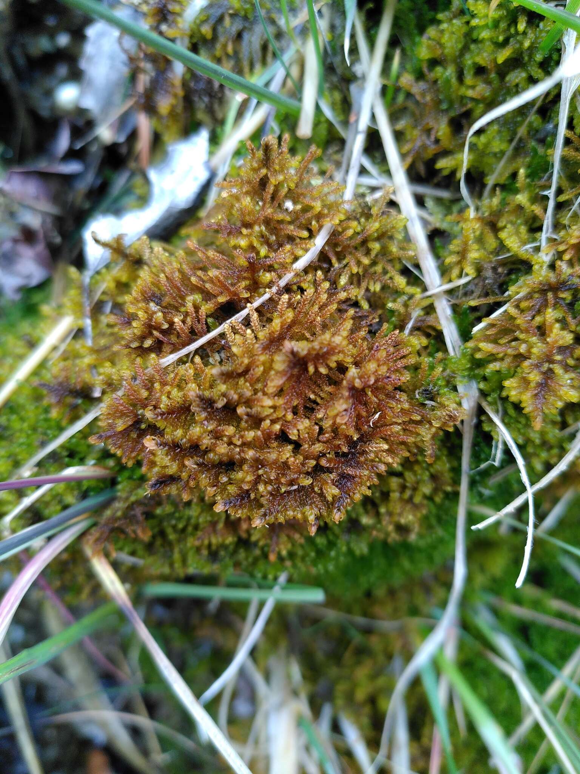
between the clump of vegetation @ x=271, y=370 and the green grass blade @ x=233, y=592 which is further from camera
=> the green grass blade
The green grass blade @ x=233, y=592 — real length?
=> 3.6 cm
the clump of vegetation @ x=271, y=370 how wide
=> 5.7 cm
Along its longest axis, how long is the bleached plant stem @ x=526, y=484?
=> 3.0 cm
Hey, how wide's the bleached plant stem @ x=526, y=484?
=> 0.1 cm
